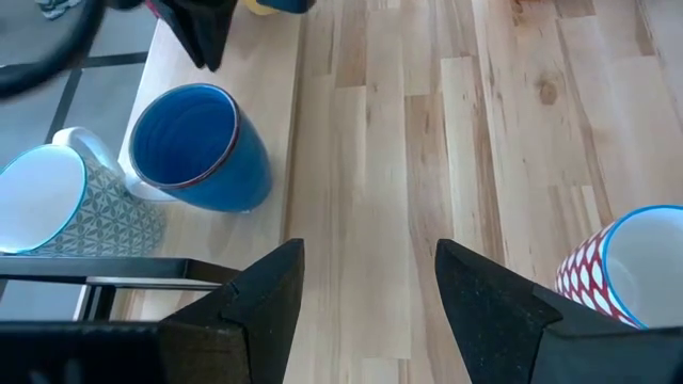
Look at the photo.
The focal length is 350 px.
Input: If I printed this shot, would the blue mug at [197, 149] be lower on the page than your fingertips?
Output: nope
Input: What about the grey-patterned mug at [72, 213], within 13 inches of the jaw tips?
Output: yep
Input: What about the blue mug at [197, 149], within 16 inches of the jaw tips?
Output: yep
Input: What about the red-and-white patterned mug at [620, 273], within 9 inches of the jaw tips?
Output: nope
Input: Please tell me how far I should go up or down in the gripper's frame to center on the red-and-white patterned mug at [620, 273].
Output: down 4.3 inches
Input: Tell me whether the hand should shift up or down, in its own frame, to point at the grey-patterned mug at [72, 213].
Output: down
